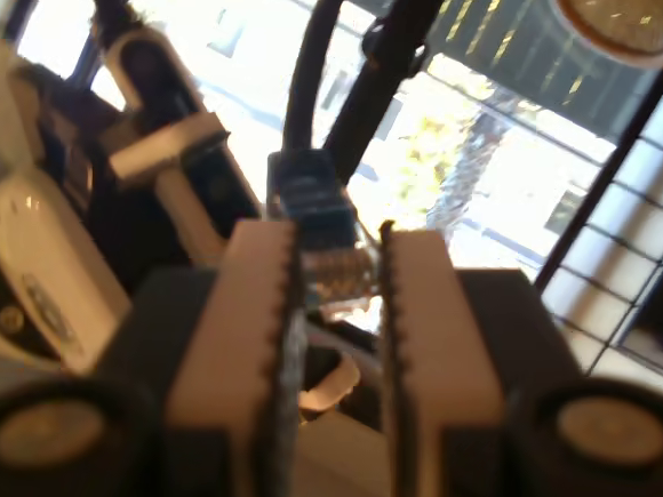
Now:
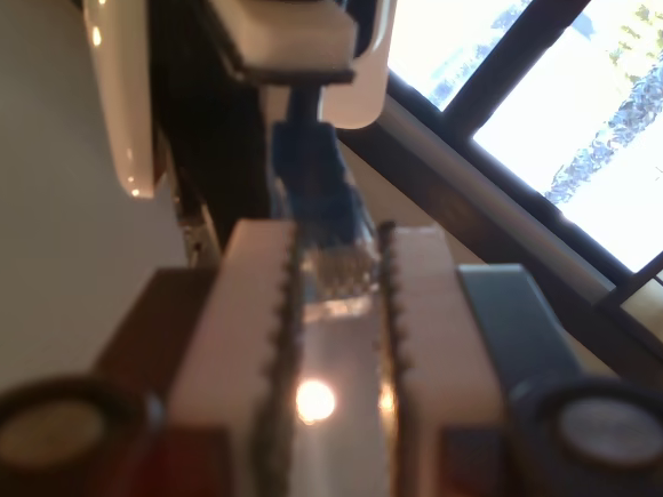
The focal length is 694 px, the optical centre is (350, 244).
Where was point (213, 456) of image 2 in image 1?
on the gripper
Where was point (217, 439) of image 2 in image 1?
on the gripper
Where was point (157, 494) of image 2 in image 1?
on the gripper
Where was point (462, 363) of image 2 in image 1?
moved
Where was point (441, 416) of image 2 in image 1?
on the gripper
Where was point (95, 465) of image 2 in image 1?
on the gripper
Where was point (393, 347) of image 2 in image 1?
on the gripper
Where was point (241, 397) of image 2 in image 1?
on the gripper
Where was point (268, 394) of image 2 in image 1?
on the gripper
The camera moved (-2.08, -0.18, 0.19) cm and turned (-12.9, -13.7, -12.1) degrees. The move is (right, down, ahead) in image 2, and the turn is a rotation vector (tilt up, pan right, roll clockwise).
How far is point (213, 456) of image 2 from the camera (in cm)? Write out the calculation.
Match in image 1: it moves with the camera, so can't triangulate
Estimated depth ≈ 7.2 cm
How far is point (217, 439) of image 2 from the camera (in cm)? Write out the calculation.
Match in image 1: it moves with the camera, so can't triangulate
Estimated depth ≈ 7.4 cm
